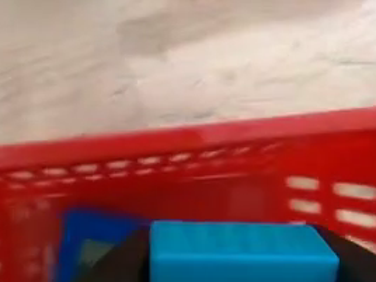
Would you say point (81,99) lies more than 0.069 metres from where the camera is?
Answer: yep
